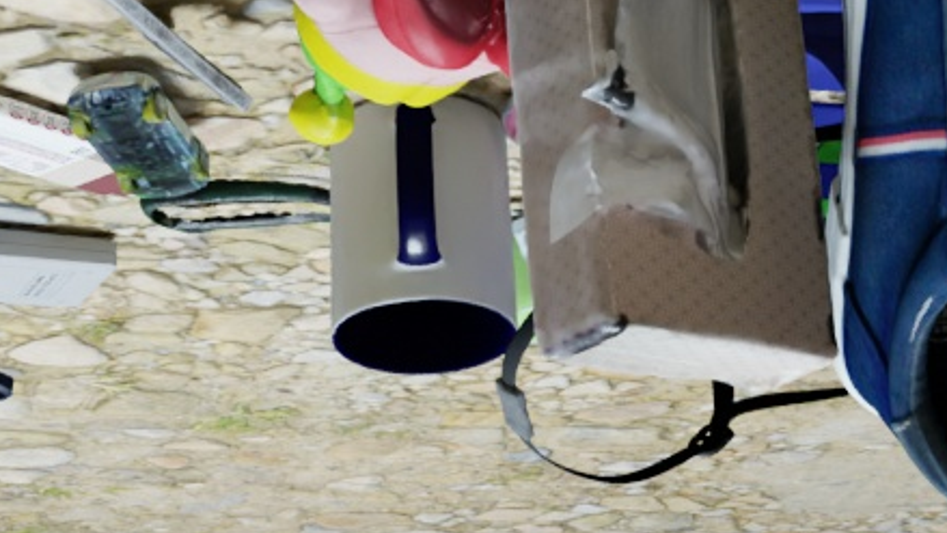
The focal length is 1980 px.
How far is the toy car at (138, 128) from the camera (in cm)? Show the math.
Edges: (95, 74), (179, 197)
Real span ~ 6.3 cm
Span in pixels = sqrt((179 - 95)**2 + (197 - 74)**2) = 149 px
Depth = focal length * real span / span in pixels = 1980 * 6.3 / 149 = 83.7 cm
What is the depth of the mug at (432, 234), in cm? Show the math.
Edges: (422, 108), (422, 374)
Real span ~ 11.3 cm
Span in pixels = 374 - 108 = 266 px
Depth = focal length * real span / span in pixels = 1980 * 11.3 / 266 = 84.1 cm
